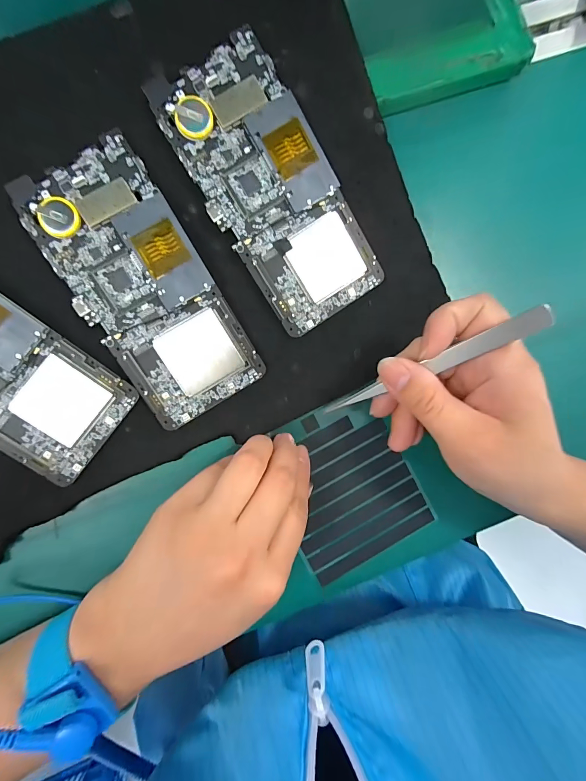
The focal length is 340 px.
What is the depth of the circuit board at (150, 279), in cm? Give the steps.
Opposite edges: (55, 168), (206, 412)
Physical size: about 16.6 cm
Size in pixels = sqrt((206 - 55)^2 + (412 - 168)^2) = 287 px
Depth = focal length * physical size / size in pixels = 340 * 16.6 / 287 = 19.7 cm
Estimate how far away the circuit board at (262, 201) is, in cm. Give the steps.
Opposite edges: (194, 66), (333, 316)
Physical size: about 16.8 cm
Size in pixels = sqrt((333 - 194)^2 + (316 - 66)^2) = 286 px
Depth = focal length * physical size / size in pixels = 340 * 16.8 / 286 = 20.0 cm
